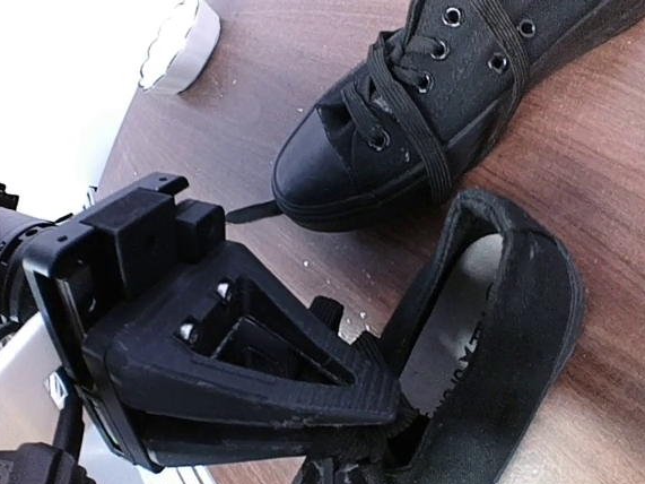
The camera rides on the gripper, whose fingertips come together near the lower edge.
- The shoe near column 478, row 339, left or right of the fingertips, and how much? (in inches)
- Estimate: 1.7 inches right.
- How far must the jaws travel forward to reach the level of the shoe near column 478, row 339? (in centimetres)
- About 2.8 centimetres along the axis.
